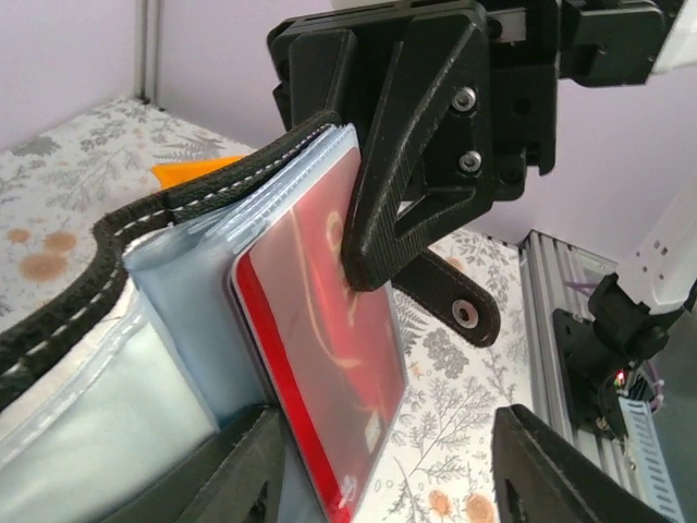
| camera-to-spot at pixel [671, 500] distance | 0.48 metres |
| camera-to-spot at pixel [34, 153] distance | 0.62 metres |
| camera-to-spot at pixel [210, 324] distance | 0.08 metres |
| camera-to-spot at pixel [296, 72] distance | 0.14 metres |
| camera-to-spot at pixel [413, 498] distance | 0.41 metres |
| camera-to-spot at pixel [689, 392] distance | 0.62 metres |
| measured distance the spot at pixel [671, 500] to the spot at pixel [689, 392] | 0.20 metres |
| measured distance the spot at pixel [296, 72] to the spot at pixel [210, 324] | 0.09 metres |
